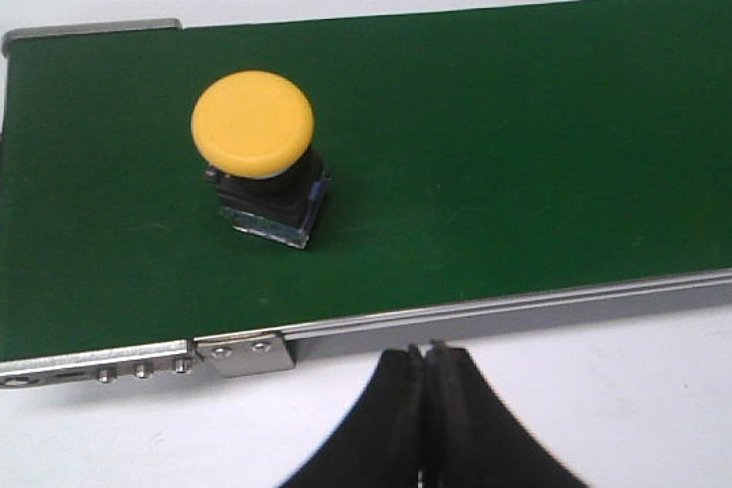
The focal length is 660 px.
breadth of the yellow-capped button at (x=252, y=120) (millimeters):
39
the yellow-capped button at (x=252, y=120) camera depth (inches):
9
